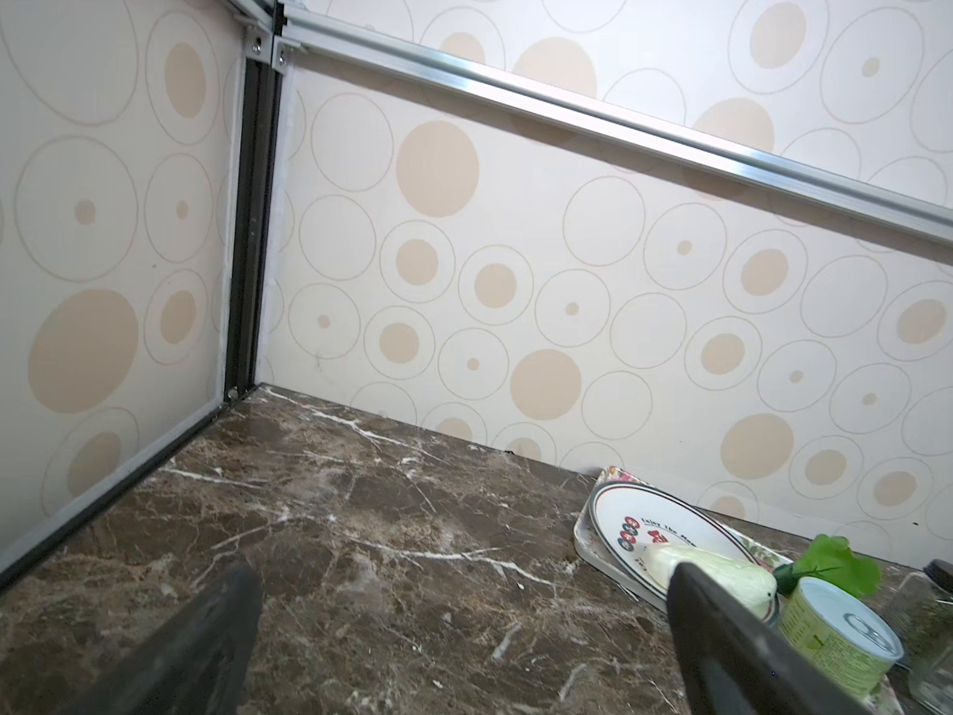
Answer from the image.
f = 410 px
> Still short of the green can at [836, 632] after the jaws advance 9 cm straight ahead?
yep
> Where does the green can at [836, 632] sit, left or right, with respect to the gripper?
right
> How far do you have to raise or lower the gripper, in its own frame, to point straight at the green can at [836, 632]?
26.5 cm down
